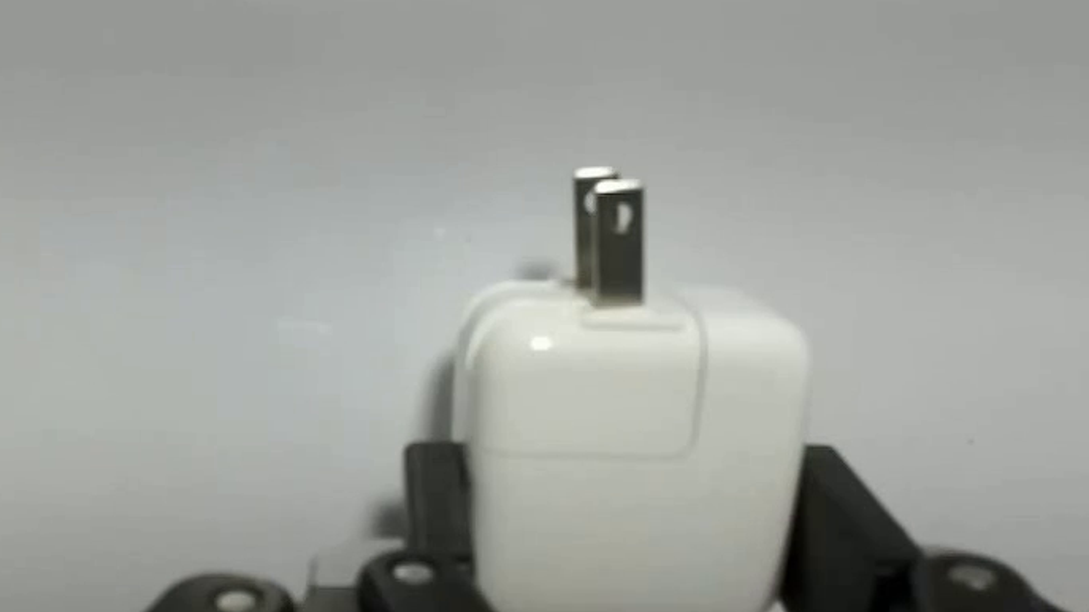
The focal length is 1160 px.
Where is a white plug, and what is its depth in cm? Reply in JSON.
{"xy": [628, 403], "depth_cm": 15.1}
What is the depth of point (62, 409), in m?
0.192
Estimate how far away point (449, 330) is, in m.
0.200
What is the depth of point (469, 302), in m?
0.199
